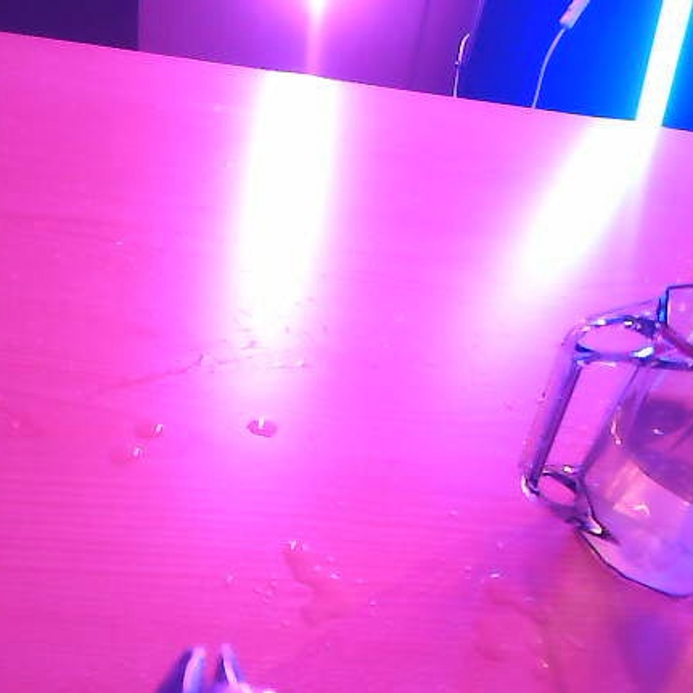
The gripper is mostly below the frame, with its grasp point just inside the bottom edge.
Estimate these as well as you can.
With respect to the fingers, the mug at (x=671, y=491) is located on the right.
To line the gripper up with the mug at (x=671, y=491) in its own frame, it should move 0.146 m to the right and 0.078 m down.
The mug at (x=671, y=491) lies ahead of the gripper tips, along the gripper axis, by 0.145 m.
